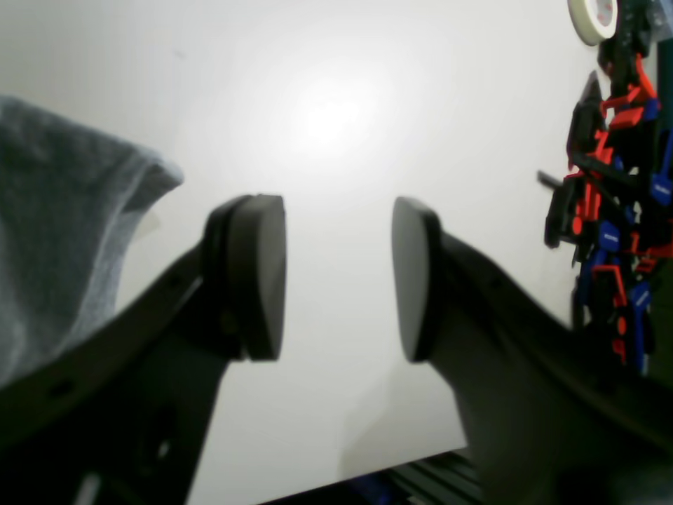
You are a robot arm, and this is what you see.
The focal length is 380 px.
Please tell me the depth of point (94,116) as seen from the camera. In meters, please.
0.194

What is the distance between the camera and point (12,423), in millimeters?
47

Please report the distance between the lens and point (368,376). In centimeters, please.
31.0

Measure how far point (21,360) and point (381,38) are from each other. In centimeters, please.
32.0

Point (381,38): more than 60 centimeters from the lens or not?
No.

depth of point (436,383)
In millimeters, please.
357

